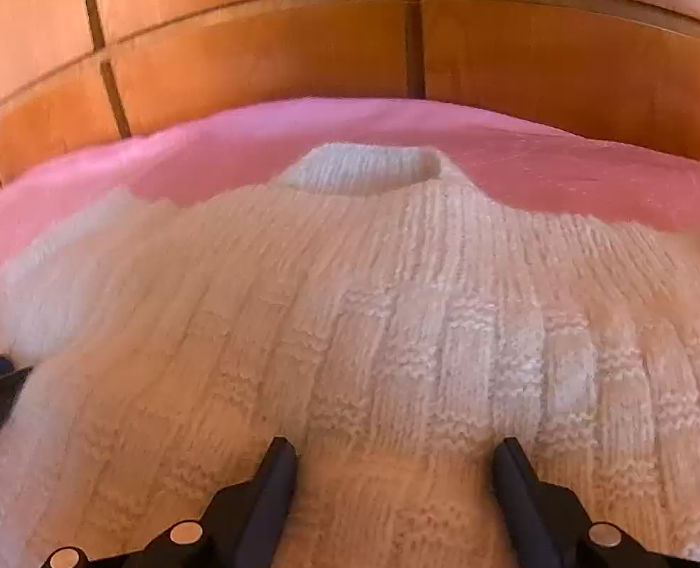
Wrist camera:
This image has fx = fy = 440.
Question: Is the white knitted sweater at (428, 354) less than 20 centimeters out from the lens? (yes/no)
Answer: Yes

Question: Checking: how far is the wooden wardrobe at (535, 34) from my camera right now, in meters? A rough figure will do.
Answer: Approx. 0.32 meters

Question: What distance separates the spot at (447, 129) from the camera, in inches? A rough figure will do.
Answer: Approx. 14 inches

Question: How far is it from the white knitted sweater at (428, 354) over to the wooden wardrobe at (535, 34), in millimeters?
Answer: Approx. 341 millimeters

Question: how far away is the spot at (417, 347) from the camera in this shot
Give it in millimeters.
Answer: Approx. 123 millimeters

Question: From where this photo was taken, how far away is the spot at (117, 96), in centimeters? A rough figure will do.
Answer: Approx. 48 centimeters

